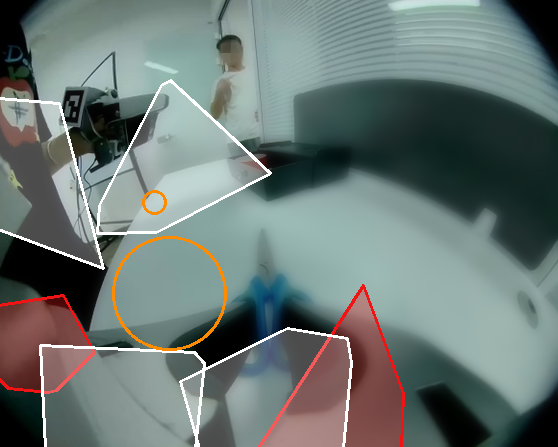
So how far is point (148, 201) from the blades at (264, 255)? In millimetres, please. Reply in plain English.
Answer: The distance is about 415mm.
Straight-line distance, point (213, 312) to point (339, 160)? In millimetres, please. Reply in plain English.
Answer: Estimated: 365mm.
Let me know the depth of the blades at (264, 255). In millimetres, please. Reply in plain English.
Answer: It's roughly 159mm from the lens.
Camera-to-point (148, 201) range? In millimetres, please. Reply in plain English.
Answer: The camera is 331mm from point (148, 201).
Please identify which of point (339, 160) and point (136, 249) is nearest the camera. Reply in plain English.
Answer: That would be point (136, 249).
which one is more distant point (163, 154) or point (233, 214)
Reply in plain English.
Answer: It's point (163, 154).
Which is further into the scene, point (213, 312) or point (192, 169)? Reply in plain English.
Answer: point (192, 169)
